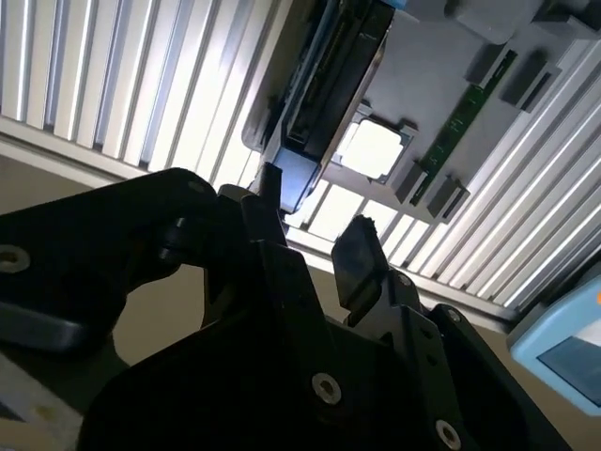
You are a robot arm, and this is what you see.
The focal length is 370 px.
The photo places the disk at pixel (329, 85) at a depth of 154 mm.
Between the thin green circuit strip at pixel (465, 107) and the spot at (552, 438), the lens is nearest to the spot at (552, 438).
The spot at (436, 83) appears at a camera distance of 296 mm.
